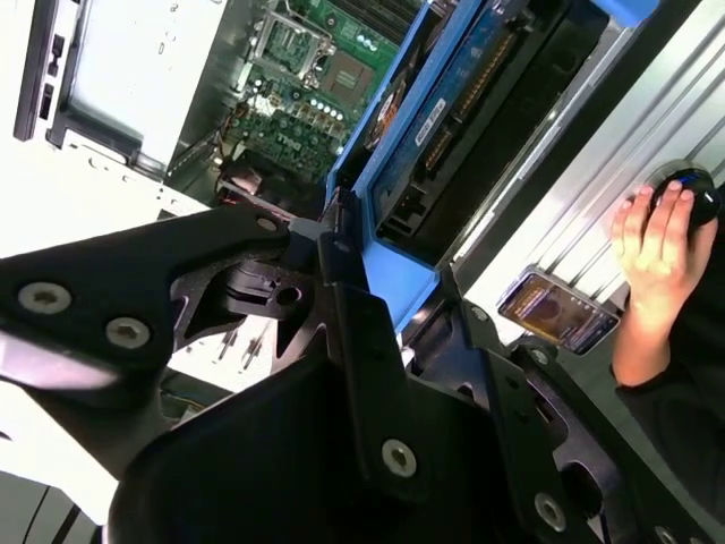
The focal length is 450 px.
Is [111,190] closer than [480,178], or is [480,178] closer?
[480,178]

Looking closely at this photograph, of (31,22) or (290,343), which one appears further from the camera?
(31,22)

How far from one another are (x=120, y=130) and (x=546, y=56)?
313mm

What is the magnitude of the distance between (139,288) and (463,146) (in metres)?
0.091

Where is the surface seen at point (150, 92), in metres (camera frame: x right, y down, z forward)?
(-0.148, -0.125, 0.313)

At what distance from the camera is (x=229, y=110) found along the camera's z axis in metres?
0.451

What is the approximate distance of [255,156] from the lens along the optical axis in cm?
41.7

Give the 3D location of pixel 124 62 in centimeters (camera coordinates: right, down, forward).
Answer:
(-16.2, -14.1, 30.3)

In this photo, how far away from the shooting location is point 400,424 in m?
0.071

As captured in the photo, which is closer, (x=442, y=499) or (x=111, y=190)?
(x=442, y=499)

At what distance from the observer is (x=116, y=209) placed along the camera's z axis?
1.145ft

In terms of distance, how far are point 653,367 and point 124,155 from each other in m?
0.682

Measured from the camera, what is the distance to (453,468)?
0.246 ft

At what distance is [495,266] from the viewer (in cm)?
56.7

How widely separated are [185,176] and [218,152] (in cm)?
8.8

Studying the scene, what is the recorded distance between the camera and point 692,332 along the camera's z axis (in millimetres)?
628

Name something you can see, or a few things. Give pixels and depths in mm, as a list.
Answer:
- blue carrier (453, 126): 123 mm

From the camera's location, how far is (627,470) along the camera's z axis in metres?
0.091
